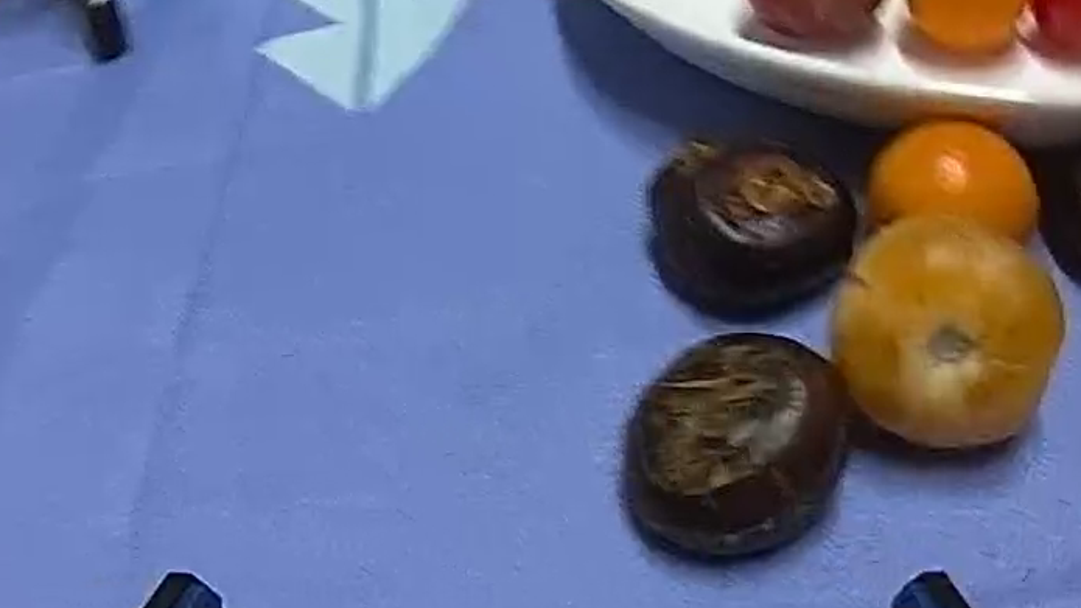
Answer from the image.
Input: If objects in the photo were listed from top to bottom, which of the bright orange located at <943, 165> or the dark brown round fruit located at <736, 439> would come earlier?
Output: the bright orange
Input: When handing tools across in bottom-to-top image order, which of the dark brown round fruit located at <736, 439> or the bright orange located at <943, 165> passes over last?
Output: the bright orange
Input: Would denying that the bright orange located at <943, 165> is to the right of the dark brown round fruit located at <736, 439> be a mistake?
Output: yes
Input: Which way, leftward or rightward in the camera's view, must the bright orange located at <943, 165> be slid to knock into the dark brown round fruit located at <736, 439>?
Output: leftward
